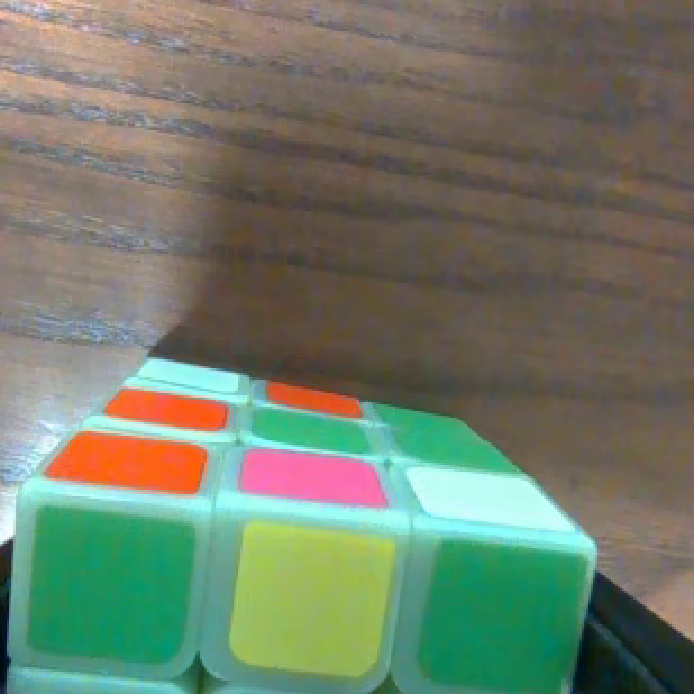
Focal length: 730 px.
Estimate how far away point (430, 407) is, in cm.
12.4
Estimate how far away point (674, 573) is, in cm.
12.9
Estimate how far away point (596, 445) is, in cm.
12.6
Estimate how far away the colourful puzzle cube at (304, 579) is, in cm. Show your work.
Physical span ≈ 2.3 cm
Endpoints: (294, 687), (317, 455)
Span in the image = √((317 − 294)² + (687 − 455)²) = 233 px
Distance = focal length × physical span ÷ span in the image = 730 × 2.3 ÷ 233 = 7.2 cm
